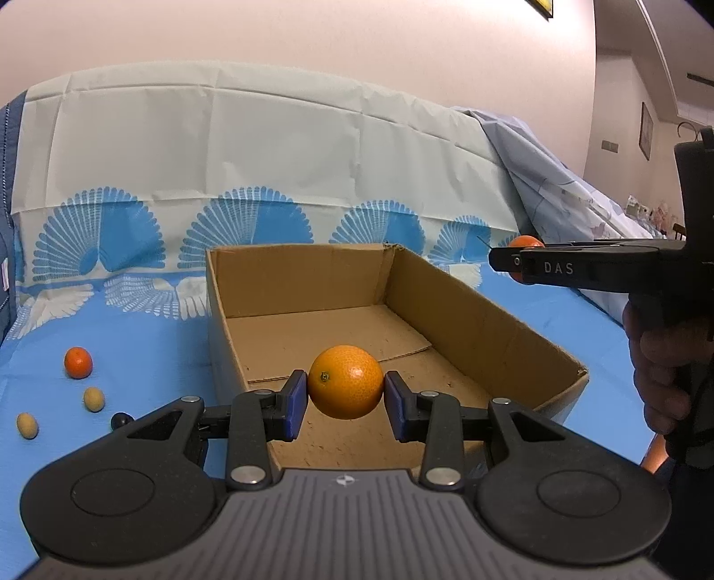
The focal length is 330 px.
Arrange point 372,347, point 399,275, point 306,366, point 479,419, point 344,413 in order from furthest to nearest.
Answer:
point 399,275
point 372,347
point 306,366
point 344,413
point 479,419

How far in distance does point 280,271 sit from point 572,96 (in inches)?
74.15

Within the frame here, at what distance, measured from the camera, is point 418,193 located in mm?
782

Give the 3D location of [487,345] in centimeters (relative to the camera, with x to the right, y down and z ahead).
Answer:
(16.3, 5.5, 36.2)

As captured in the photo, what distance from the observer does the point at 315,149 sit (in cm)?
63.1

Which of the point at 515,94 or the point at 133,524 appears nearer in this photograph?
the point at 133,524

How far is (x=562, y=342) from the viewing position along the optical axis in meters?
0.556

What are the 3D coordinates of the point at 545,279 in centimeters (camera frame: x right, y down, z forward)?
(11.7, -1.2, 17.2)

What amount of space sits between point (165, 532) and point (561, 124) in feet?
6.308

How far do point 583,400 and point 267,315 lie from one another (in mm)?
493

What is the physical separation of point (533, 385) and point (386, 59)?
90.0 cm

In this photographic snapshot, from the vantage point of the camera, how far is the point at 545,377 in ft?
0.947

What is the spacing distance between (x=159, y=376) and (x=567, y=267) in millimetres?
413

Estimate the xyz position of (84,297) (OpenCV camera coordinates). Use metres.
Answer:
(-0.465, -0.001, 0.451)

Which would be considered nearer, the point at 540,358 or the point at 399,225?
the point at 540,358

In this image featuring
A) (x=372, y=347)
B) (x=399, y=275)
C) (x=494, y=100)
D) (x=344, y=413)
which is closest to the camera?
(x=344, y=413)

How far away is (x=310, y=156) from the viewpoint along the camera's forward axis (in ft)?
2.065

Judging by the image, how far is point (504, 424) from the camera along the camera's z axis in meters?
0.076

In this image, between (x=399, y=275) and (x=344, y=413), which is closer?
(x=344, y=413)

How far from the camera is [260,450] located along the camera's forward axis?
7.0cm

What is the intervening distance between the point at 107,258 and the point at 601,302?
1.202 metres

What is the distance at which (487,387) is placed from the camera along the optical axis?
14.34 inches

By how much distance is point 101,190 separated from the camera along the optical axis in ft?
1.438
